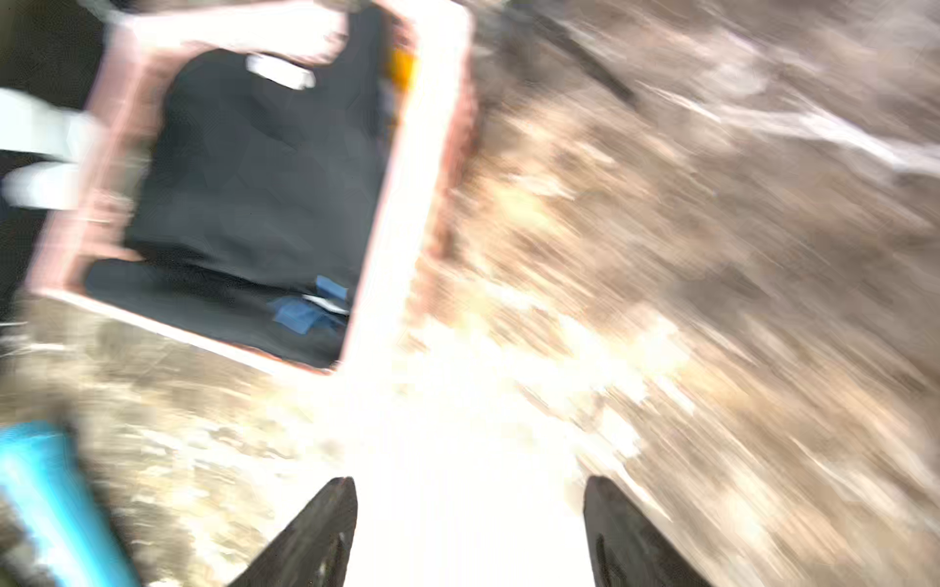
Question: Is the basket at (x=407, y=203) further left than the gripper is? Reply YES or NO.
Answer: YES

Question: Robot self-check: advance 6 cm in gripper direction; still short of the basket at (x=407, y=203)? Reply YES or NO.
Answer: YES

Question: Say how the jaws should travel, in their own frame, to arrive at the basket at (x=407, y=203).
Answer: 3.6 cm to the left, 4.9 cm up and 13.5 cm forward

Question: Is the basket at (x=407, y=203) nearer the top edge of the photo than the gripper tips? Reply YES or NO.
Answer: YES

